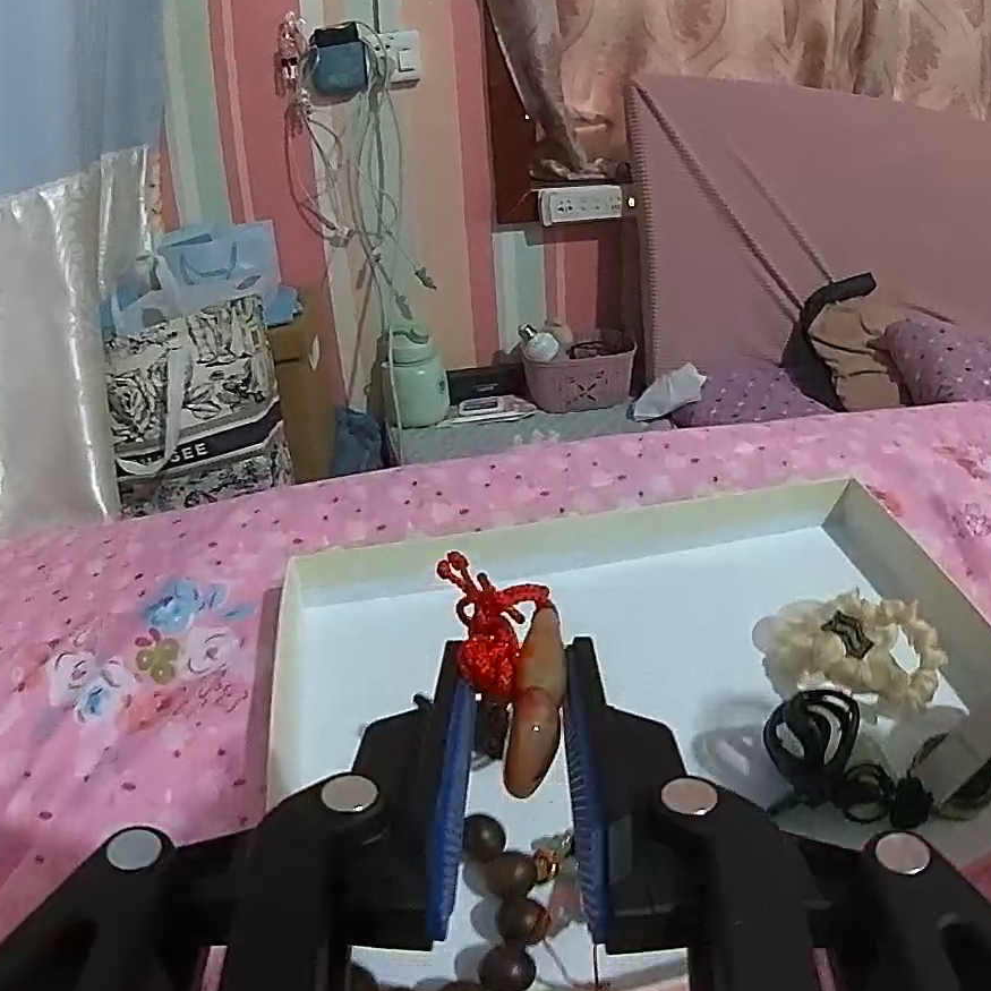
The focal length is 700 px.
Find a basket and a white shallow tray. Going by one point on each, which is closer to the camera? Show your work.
Basket: pixel (595, 381), depth ≈ 118.3 cm
White shallow tray: pixel (671, 590), depth ≈ 35.8 cm
Depths: 35.8 < 118.3
Closer to the camera: white shallow tray
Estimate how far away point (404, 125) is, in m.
1.004
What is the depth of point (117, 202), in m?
0.920
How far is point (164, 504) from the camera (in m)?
0.734
